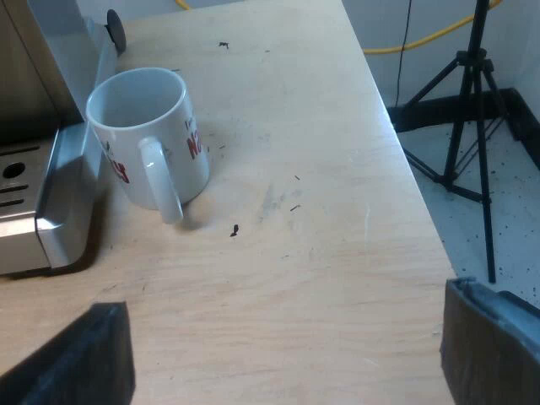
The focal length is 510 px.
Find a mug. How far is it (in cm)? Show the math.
Position in the image: (144, 136)
Endpoints: (121, 72), (185, 202)
Apparent size = √((185 - 121)² + (202 - 72)²) = 145 px
Real size ≈ 12.3 cm
Distance = focal length · real size / apparent size = 510 · 12.3 / 145 = 43.3 cm
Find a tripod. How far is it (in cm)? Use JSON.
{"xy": [483, 150], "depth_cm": 119.9}
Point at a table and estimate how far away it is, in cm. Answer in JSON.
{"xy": [321, 253], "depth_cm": 41.4}
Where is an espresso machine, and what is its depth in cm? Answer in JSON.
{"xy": [45, 211], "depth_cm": 39.8}
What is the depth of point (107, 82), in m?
0.44
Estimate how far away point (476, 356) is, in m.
0.09
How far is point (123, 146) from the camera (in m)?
0.40
